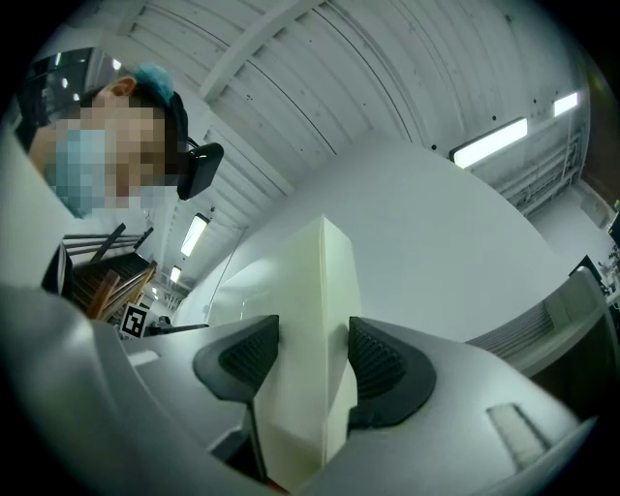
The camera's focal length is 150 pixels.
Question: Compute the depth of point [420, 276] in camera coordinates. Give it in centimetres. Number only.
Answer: 28.9

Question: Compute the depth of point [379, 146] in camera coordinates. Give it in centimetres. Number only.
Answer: 79.9

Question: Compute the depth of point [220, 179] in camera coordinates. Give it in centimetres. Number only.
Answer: 154.8

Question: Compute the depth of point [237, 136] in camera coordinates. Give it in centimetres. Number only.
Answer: 104.1

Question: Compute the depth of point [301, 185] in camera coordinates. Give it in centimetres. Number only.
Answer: 136.6

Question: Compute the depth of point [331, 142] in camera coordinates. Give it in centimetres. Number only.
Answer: 125.8

